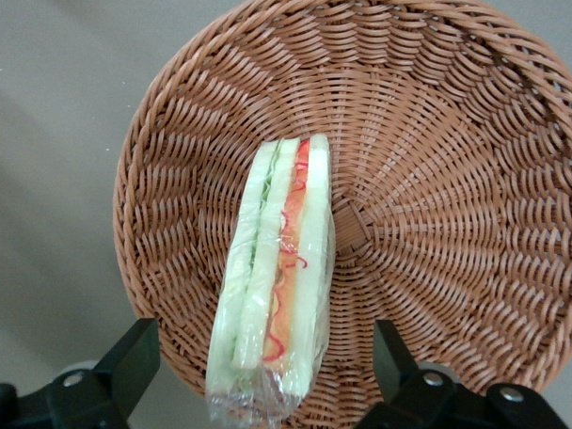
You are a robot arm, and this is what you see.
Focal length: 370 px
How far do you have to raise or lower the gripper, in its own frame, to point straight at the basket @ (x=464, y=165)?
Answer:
Up: 6.7 cm
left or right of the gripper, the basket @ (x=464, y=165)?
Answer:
Right
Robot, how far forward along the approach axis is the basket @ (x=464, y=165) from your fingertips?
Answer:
8.6 cm
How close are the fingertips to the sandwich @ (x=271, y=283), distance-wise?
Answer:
2.1 cm
